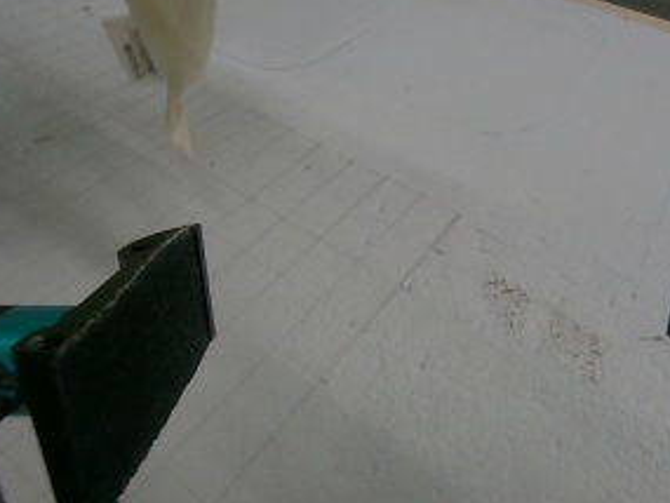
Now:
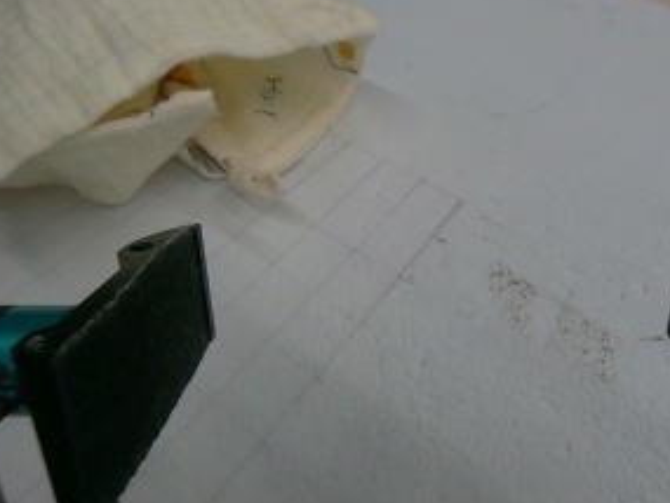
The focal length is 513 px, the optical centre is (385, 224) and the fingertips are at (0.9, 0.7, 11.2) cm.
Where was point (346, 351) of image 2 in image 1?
[350, 354]
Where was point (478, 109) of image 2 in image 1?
[474, 128]
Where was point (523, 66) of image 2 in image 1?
[517, 88]
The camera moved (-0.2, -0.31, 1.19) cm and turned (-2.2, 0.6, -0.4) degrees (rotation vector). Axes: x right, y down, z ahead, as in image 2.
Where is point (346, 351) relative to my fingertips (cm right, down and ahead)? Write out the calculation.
Same point in image 1: (350, 354)
Lens distortion: small
Corrected for the turn = (350, 354) rotated by (2.2, -0.6, 0.4) degrees = (344, 333)
Disparity in y = 333 − 351 = -18 px
Pixels from centre = 333 − 224 = 109 px
Depth = (focal length × move down − pixels from centre × move ahead) ÷ disparity = (513 × (-0.31) − 109 × 1.19) ÷ (-18) = (-159.03 − 129.71) ÷ (-18) = -288.74 ÷ (-18) = 16.0 cm
Right of the camera = (x − centre x) × depth ÷ focal length = (346 − 385) × 16.0 ÷ 513 = -1.2 cm
Down from the camera = (y − centre y) × depth ÷ focal length = (351 − 224) × 16.0 ÷ 513 = 4.0 cm
Offset = (right, down, depth) − fingertips = (-1.2, 4.0, 16.0) − (0.9, 0.7, 11.2) = (-2.1, 3.3, 4.8) cm
Would the fingertips close on that exact spot? no
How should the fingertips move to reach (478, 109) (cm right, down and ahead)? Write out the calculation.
Same point in image 1: (474, 128)
Lens distortion: small
Corrected for the turn = (474, 128) rotated by (2.2, -0.6, 0.4) degrees = (470, 108)
Disparity in x = 470 − 478 = -8 px, too small to triangulate
Depth by eye ≈ 25.5 cm
Right of the camera = (x − centre x) × depth ÷ focal length = (478 − 385) × 25.5 ÷ 513 = 4.6 cm
Down from the camera = (y − centre y) × depth ÷ focal length = (109 − 224) × 25.5 ÷ 513 = -5.7 cm
Offset = (right, down, depth) − fingertips = (4.6, -5.7, 25.5) − (0.9, 0.7, 11.2) = (3.7, -6.4, 14.3) cm
Would the fingertips close on that exact spot? no
